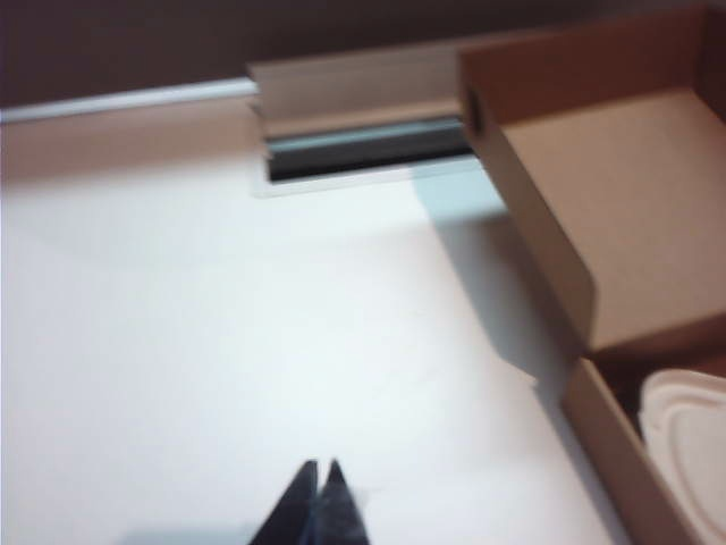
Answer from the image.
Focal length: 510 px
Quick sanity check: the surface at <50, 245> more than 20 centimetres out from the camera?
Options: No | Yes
Yes
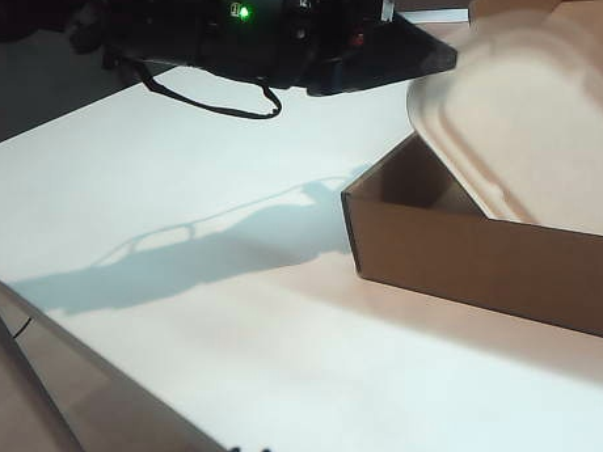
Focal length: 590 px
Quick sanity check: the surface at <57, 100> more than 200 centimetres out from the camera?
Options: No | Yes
Yes
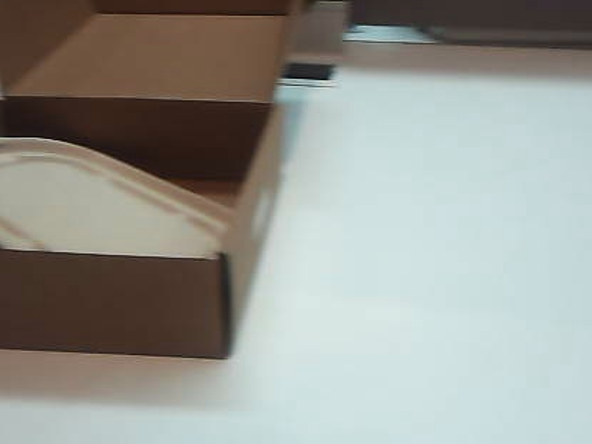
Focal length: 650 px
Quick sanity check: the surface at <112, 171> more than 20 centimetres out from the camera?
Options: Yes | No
Yes
